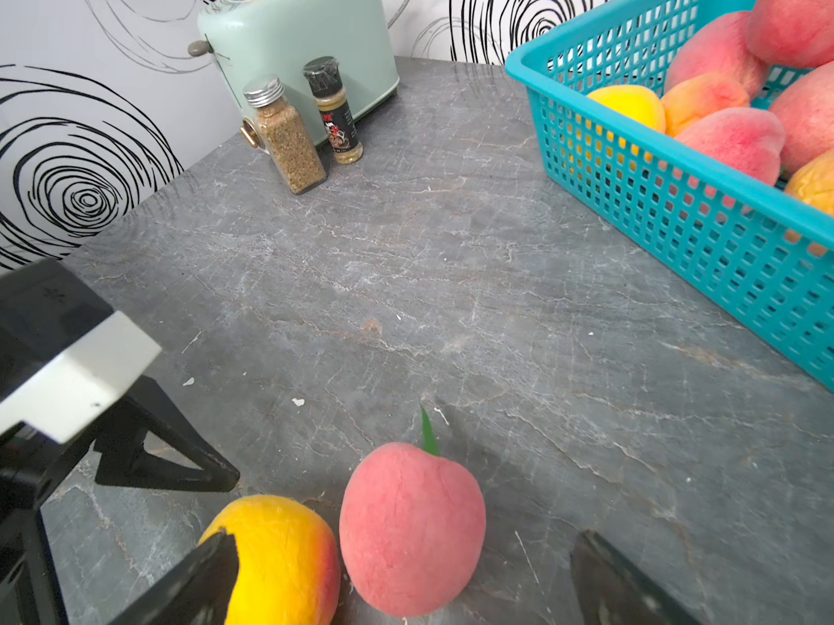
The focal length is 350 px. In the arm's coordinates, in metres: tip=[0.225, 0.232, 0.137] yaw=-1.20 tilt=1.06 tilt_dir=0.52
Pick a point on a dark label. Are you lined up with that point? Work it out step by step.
Dark label: pixel (340, 128)
Spot straight below the gripper: (448, 526)
Offset right in the picture ~ -0.118 m
Offset up in the picture ~ 0.401 m
Picture right, in the arm's axes = (cos(yaw), sin(yaw)) = (cos(-1.20), sin(-1.20)) = (0.362, -0.932)
Picture up, in the arm's axes = (-sin(yaw), cos(yaw)) = (0.932, 0.362)
Move = offset right * picture right + offset up * picture up = -0.118 * (0.362, -0.932) + 0.401 * (0.932, 0.362) = (0.331, 0.255) m
Target = tip + move = (0.225, 0.232) + (0.331, 0.255) = (0.556, 0.487) m
Distance to move = sqrt(0.331**2 + 0.255**2) = 0.418 m
Lined up (within 0.02 m)? 0.418 >= 0.02, so no
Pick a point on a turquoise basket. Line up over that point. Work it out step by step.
Turquoise basket: pixel (796, 307)
Spot straight below the gripper: (448, 526)
Offset right in the picture ~ 0.196 m
Offset up in the picture ~ 0.100 m
Picture right, in the arm's axes = (cos(yaw), sin(yaw)) = (cos(-1.20), sin(-1.20)) = (0.362, -0.932)
Picture up, in the arm's axes = (-sin(yaw), cos(yaw)) = (0.932, 0.362)
Move = offset right * picture right + offset up * picture up = 0.196 * (0.362, -0.932) + 0.100 * (0.932, 0.362) = (0.164, -0.146) m
Target = tip + move = (0.225, 0.232) + (0.164, -0.146) = (0.389, 0.086) m
Distance to move = sqrt(0.164**2 + (-0.146)**2) = 0.220 m
Lined up before the move (within 0.02 m)? 0.220 >= 0.02, so no
